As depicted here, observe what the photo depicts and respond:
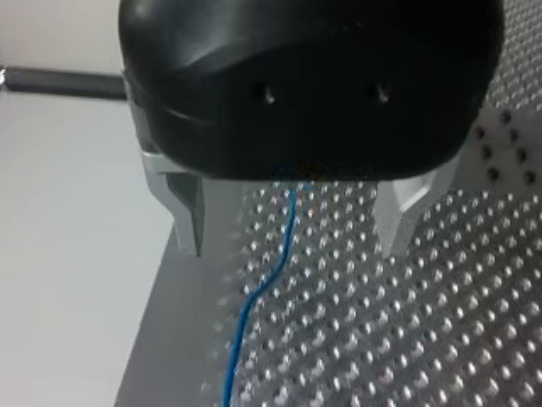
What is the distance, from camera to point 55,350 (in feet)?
1.039

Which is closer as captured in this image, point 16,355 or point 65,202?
point 16,355

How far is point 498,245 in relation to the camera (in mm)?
385

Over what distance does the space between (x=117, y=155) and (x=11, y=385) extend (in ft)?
0.758

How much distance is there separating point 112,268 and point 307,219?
150 mm

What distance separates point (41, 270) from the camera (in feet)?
1.196

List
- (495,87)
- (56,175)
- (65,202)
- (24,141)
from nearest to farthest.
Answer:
(65,202) < (56,175) < (24,141) < (495,87)

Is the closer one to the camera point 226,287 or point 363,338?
point 363,338

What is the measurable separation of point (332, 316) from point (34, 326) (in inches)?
7.65

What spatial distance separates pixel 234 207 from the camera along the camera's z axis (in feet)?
1.329

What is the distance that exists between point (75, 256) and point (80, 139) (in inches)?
6.22

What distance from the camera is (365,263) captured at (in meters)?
0.367

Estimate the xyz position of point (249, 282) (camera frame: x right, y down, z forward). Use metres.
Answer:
(-0.014, 0.054, 0.350)

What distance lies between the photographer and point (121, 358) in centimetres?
31.5

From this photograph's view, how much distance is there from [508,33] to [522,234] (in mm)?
353

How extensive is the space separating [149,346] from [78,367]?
1.75 inches

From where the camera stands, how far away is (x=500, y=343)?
0.324 meters

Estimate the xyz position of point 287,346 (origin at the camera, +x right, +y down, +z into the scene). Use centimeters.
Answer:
(1.0, 8.8, 31.5)

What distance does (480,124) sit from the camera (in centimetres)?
49.9

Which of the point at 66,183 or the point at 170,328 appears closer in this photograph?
the point at 170,328

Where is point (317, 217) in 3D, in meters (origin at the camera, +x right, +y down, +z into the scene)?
(0.036, 0.011, 0.400)

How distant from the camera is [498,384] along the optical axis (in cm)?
30.2

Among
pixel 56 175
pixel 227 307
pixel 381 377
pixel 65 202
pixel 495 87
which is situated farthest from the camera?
pixel 495 87
